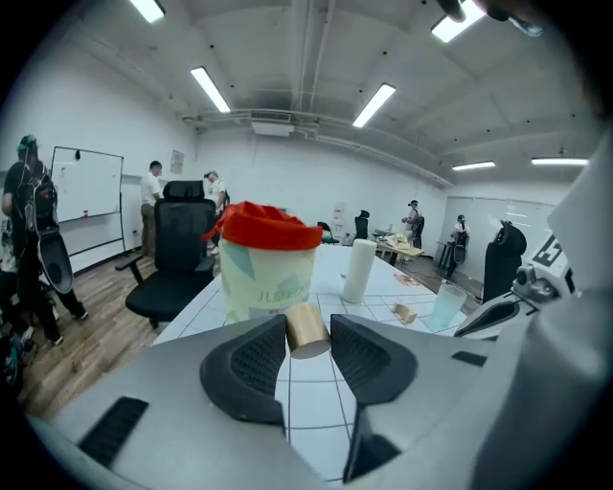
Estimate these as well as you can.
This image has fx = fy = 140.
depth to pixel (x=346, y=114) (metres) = 2.8
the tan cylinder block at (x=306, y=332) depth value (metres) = 0.1
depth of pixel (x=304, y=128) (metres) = 2.9
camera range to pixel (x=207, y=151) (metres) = 3.2
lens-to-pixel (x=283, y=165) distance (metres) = 3.5
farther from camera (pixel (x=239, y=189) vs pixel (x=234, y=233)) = pixel (x=239, y=189)
